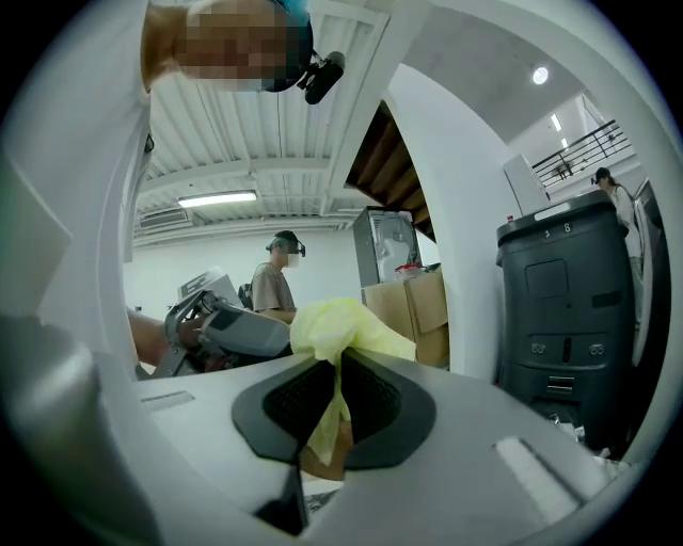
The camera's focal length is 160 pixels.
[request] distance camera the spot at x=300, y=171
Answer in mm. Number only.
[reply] 1894
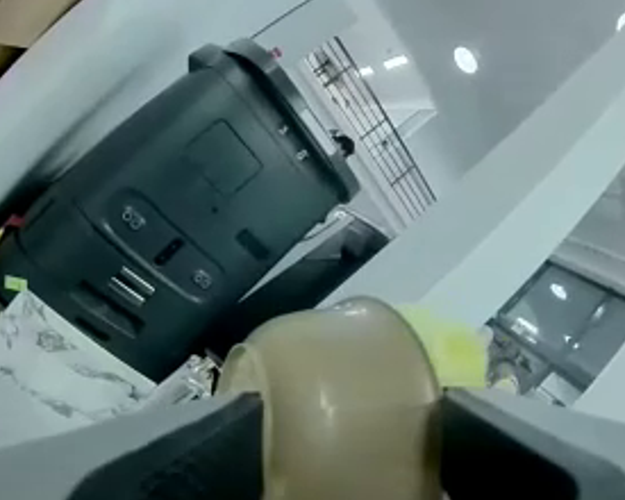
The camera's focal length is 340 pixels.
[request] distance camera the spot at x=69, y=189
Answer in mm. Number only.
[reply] 737
